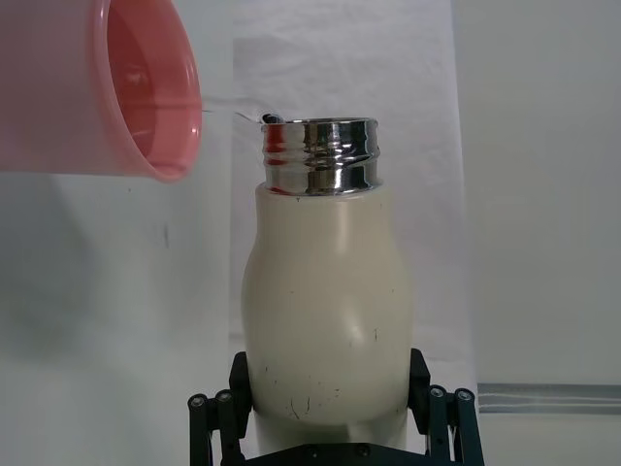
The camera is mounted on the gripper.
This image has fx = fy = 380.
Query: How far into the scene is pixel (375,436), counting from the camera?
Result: The depth is 14.2 centimetres.
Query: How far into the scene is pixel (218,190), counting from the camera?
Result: The depth is 38.2 centimetres.
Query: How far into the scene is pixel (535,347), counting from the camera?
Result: The depth is 67.7 centimetres.
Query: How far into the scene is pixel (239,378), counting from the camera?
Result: The depth is 15.2 centimetres.
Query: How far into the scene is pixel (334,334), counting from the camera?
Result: The depth is 12.4 centimetres.
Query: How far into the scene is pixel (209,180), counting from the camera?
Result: The depth is 36.0 centimetres.
